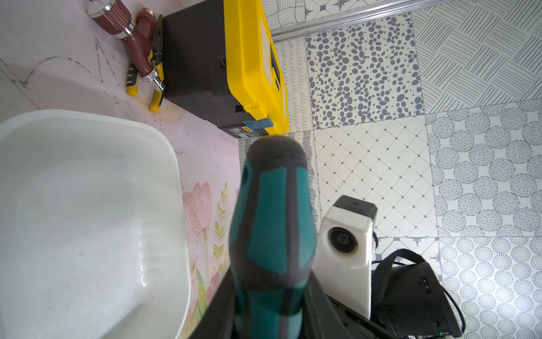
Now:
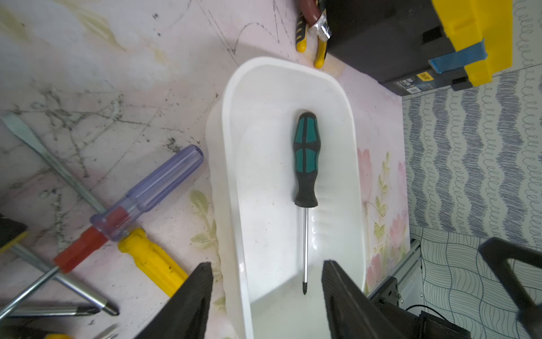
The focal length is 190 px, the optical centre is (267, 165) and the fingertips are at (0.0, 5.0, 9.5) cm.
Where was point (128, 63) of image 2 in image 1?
out of view
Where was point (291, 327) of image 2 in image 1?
out of view
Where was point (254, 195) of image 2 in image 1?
[48, 250]
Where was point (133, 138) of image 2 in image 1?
out of view
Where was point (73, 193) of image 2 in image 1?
out of view
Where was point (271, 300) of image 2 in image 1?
out of view
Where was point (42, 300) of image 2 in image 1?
out of view
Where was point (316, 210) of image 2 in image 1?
[145, 246]
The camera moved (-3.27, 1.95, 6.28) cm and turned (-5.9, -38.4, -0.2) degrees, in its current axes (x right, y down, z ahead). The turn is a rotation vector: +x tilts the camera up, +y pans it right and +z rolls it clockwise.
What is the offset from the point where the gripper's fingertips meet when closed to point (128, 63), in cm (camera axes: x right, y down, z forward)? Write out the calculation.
Same point in image 1: out of view, so can't triangulate
Depth by eye ≈ 14.5 cm
Right of the camera ≈ -10.7 cm
Down from the camera ≈ -7.3 cm
Offset = (right, down, depth) - fingertips = (-10.7, -7.3, 14.5) - (0.0, 5.0, 9.5) = (-10.7, -12.3, 5.0) cm
Would the fingertips close on that exact spot? no
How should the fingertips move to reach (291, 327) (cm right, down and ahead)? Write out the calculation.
Same point in image 1: out of view, so can't triangulate
Depth by eye ≈ 19.6 cm
Right of the camera ≈ 2.5 cm
Down from the camera ≈ 15.7 cm
Offset = (right, down, depth) - fingertips = (2.5, 15.7, 19.6) - (0.0, 5.0, 9.5) = (2.5, 10.7, 10.1) cm
Would the fingertips close on that exact spot? no
